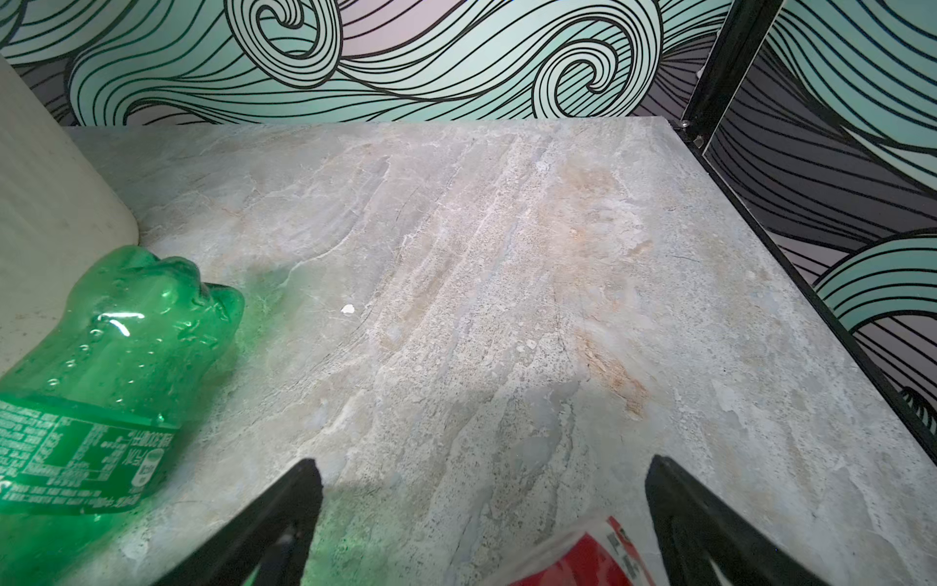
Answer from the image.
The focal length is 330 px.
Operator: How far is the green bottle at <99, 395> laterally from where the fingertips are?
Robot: Compared with the fingertips, the green bottle at <99, 395> sits off to the side by 14.7 cm left.
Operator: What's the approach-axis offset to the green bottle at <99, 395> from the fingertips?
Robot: The forward distance from the fingertips along the tool axis to the green bottle at <99, 395> is 3.7 cm.
